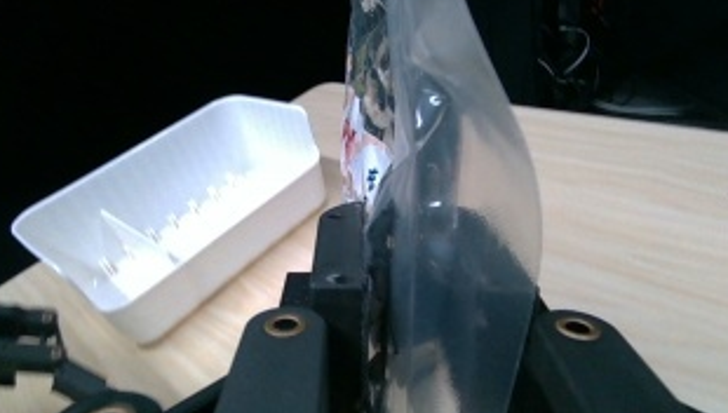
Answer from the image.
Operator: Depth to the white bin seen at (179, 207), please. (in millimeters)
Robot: About 516 millimeters
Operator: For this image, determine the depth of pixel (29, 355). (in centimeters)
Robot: About 25.8 centimeters
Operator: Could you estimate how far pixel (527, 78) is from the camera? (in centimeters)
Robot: About 141.3 centimeters
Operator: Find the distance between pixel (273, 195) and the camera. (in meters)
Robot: About 0.427 meters
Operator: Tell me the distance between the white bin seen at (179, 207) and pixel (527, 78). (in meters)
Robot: About 1.154 meters
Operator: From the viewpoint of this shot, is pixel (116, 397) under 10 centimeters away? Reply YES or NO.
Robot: YES
